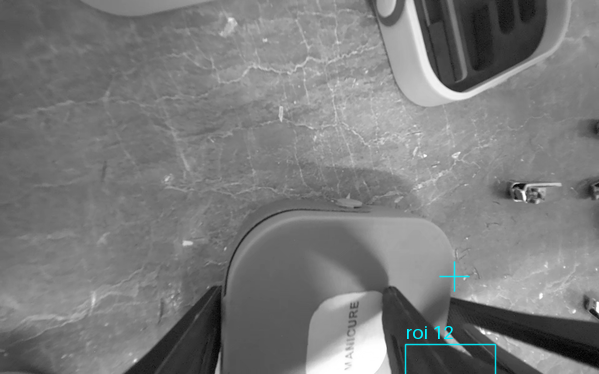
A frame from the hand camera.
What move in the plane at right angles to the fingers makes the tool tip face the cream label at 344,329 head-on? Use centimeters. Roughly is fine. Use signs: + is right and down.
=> 2, 1
